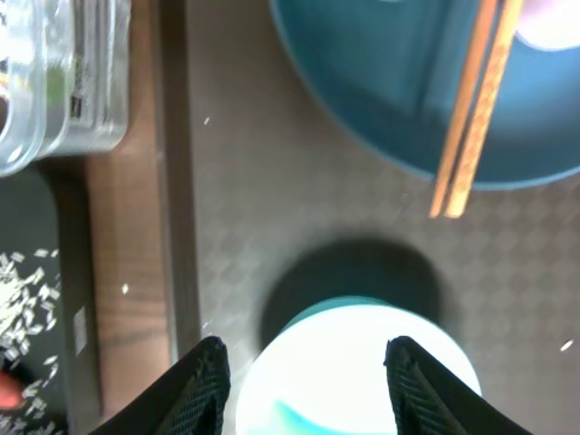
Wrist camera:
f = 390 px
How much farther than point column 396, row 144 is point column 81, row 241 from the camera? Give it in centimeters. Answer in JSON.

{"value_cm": 3.0}

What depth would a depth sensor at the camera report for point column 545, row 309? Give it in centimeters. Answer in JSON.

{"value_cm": 22.8}

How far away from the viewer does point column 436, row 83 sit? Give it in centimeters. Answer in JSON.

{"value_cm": 20.9}

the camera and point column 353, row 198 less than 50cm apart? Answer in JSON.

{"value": true}

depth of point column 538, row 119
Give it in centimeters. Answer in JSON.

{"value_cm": 20.0}

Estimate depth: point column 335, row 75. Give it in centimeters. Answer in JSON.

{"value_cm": 20.1}

